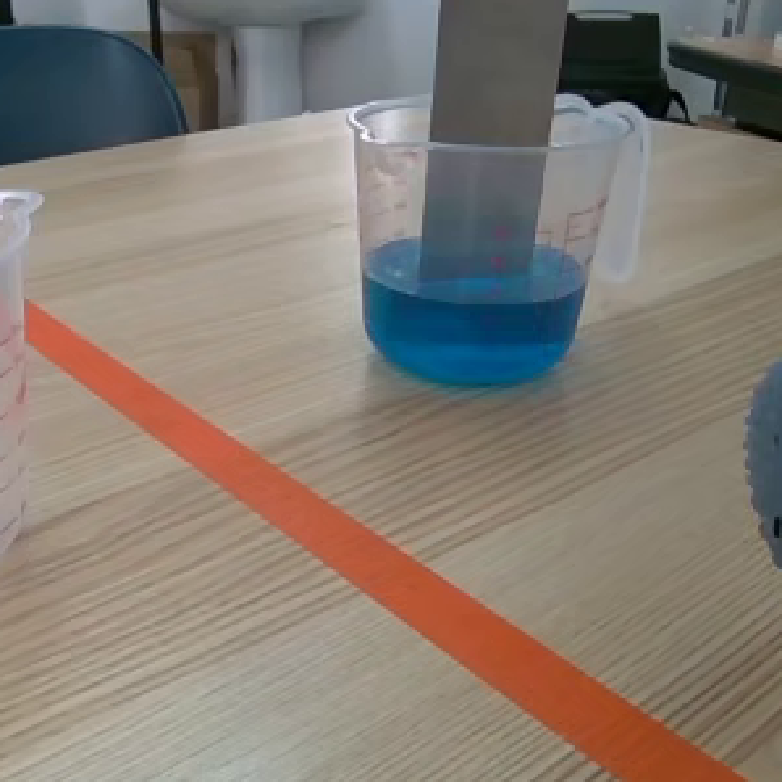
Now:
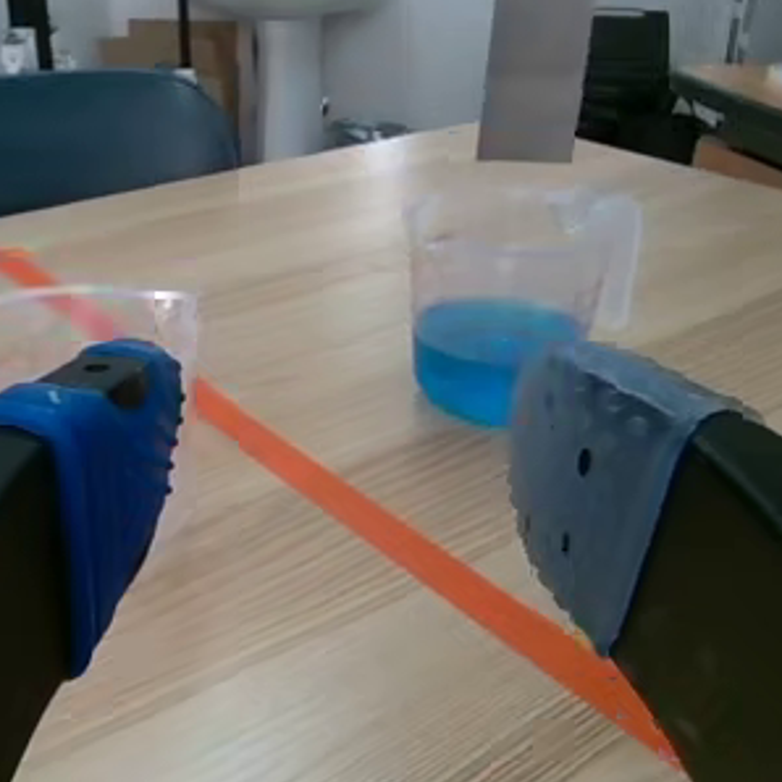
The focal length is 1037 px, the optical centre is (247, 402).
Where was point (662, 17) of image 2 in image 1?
[652, 18]
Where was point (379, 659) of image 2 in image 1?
[287, 702]
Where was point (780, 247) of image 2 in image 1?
out of view
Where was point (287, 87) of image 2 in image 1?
[266, 97]
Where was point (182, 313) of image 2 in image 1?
[17, 216]
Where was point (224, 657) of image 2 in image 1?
[58, 701]
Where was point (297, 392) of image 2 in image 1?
[217, 356]
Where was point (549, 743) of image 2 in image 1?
out of view
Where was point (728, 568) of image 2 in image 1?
on the gripper
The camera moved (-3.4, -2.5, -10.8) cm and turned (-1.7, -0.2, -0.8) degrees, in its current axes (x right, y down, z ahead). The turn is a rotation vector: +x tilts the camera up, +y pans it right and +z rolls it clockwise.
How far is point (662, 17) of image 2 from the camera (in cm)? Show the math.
In image 1: (652, 18)
Lens distortion: small
With the camera's turn undone = (652, 18) rotated by (1.7, 0.2, 0.8) degrees = (666, -12)
Shift in y = -12 - 17 = -29 px
Pixels from centre = -12 - 402 = -414 px
Depth = (focal length × move down - pixels from centre × move ahead) / shift = (1037 × (-2.5) - (-414) × (-10.8)) / (-29) = (-2592.5 - 4471.2) / (-29) = -7063.7 / (-29) = 243.6 cm
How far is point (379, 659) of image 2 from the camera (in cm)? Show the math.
In image 1: (287, 702)
Lens distortion: small
With the camera's turn undone = (287, 702) rotated by (1.7, 0.2, 0.8) degrees = (286, 670)
Shift in x = 286 - 379 = -93 px
Pixels from centre = 286 - 247 = 39 px
Depth = (focal length × move right - pixels from centre × move ahead) / shift = (1037 × (-3.4) - 39 × (-10.8)) / (-93) = (-3525.8 - (-421.2)) / (-93) = -3104.6 / (-93) = 33.4 cm
